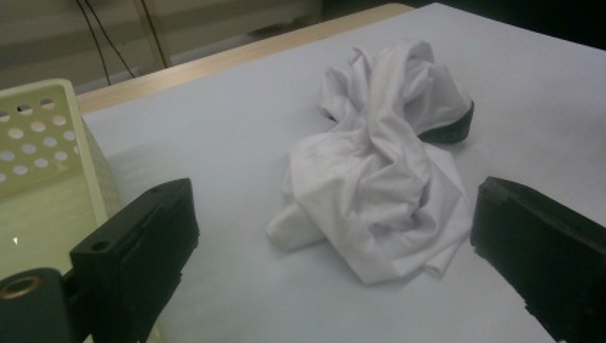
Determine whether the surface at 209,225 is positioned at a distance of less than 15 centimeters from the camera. No
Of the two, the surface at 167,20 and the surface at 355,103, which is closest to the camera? The surface at 355,103
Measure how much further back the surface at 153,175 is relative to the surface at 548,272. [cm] 21.3 centimeters
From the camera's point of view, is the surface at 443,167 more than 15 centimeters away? Yes
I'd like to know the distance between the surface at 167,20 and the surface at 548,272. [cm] 158.6 centimeters
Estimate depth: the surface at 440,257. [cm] 21.8 centimeters
